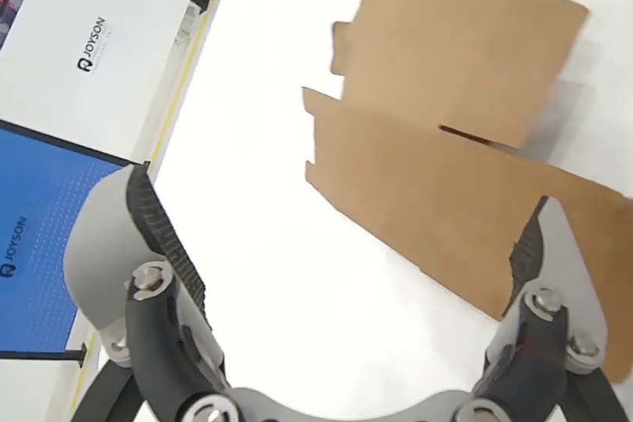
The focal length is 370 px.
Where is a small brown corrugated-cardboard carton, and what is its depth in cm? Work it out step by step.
Location: (448, 66)
Opposite edges: (438, 281), (583, 7)
Span in the image = √((583 − 438)² + (281 − 7)²) = 310 px
Real span ≈ 14.2 cm
Distance = focal length × real span ÷ span in the image = 370 × 14.2 ÷ 310 = 16.9 cm
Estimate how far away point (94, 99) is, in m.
2.50
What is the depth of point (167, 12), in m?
2.77
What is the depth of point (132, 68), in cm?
264.0
